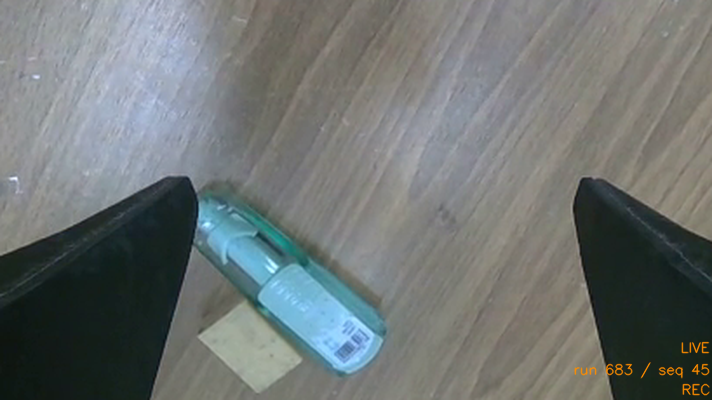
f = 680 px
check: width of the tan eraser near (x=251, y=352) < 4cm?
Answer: Yes.
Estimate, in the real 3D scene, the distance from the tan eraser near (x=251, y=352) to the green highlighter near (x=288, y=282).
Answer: 3.0cm.
